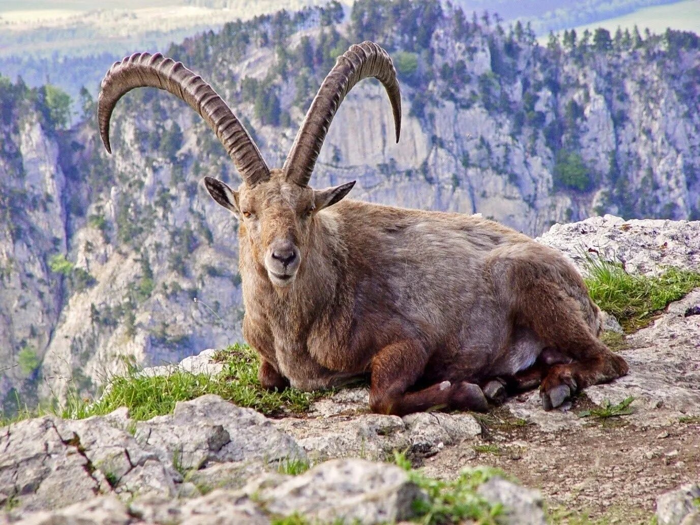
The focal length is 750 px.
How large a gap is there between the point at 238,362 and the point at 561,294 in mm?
4240

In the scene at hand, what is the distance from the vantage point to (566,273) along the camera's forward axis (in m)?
8.88

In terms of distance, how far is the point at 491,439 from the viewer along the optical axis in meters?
7.34

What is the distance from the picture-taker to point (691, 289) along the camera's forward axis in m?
11.4

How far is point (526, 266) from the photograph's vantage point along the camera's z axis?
28.6ft

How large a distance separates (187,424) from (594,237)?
9316 mm

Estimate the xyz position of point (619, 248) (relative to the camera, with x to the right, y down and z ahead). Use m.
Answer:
(4.72, -0.24, 13.06)

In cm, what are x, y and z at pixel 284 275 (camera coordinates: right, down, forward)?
(-63, 12, 728)

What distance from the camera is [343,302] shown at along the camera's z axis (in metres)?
8.39

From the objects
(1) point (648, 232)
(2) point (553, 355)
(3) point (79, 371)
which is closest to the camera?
(2) point (553, 355)

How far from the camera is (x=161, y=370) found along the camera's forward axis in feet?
31.5

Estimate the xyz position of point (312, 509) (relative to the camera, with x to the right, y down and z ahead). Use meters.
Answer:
(-0.17, 1.14, 3.44)

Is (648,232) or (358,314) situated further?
(648,232)

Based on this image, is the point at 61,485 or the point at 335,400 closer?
the point at 61,485

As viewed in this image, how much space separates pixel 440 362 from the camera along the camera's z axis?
863 cm

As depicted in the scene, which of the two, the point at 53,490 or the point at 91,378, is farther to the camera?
the point at 91,378

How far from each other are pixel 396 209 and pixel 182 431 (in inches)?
176

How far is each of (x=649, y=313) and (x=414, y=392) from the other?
4806mm

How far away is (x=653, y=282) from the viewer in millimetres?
11617

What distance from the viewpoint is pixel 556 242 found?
44.0 feet

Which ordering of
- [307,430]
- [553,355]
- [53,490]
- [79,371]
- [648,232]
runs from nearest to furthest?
[53,490]
[307,430]
[553,355]
[648,232]
[79,371]

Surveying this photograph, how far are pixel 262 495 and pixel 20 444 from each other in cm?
266

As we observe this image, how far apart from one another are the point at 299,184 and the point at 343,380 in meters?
2.30
